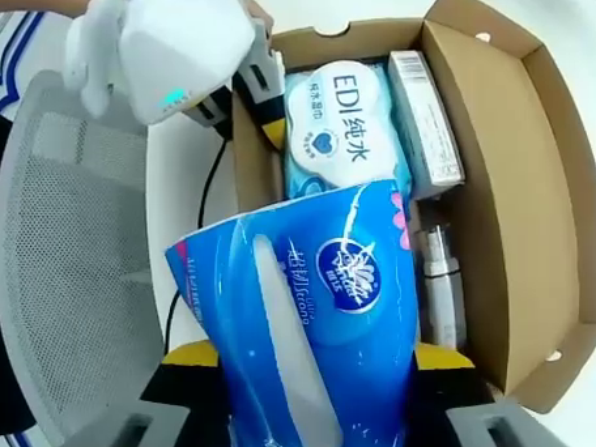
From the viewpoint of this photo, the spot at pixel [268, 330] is 8 centimeters away.
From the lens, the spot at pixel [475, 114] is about 14 centimeters away.
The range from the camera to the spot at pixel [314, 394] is 7 centimeters.
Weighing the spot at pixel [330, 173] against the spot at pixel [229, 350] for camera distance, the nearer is the spot at pixel [229, 350].
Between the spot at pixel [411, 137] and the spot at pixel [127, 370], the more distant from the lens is the spot at pixel [127, 370].
